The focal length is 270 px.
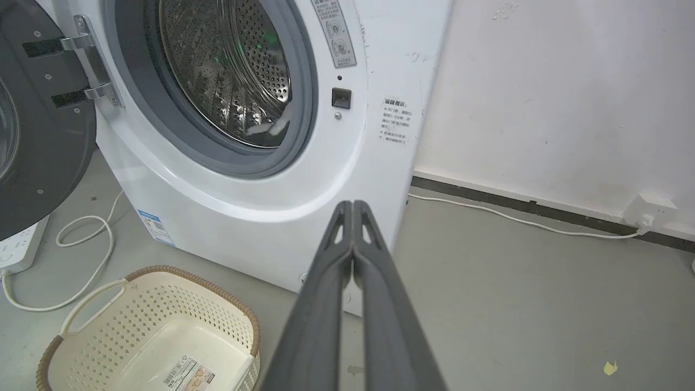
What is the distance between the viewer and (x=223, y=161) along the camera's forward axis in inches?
17.65

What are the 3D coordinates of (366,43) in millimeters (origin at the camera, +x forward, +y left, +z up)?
(245, -19, 138)

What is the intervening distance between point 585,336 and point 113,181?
144.2cm

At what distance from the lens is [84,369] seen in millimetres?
420

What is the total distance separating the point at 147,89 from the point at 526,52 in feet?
2.60

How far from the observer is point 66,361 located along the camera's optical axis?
39.3 cm

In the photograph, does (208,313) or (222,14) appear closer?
(222,14)

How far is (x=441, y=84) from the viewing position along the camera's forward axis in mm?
727

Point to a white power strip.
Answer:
[19, 252]

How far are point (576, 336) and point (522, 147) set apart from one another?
0.49m

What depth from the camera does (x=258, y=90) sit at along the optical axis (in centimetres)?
43.8

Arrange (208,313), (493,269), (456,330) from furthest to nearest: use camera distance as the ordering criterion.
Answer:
(493,269), (456,330), (208,313)

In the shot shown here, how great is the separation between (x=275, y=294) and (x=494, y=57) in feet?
2.57

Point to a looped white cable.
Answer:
(82, 239)

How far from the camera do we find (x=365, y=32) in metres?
0.24

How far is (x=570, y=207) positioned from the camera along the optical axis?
2.569 ft

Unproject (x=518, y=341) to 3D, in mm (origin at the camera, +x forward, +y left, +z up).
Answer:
(557, -373, -323)

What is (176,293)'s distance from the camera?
0.53m

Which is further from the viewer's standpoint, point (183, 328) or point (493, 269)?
point (493, 269)
